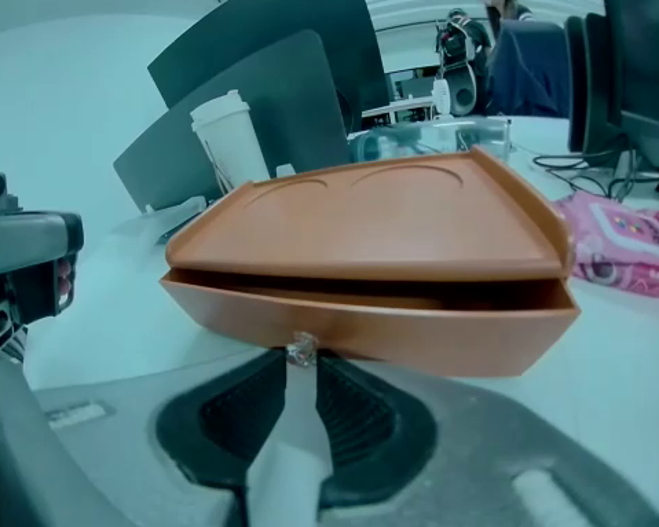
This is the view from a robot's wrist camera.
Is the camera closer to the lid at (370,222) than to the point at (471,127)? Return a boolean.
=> True
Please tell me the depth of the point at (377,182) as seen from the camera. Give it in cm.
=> 14.7 cm.
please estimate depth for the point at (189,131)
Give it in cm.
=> 33.5 cm.
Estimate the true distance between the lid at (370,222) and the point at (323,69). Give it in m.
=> 0.276 m.
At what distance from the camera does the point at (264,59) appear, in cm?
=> 22.3 cm.
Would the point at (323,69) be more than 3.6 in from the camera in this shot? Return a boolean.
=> True
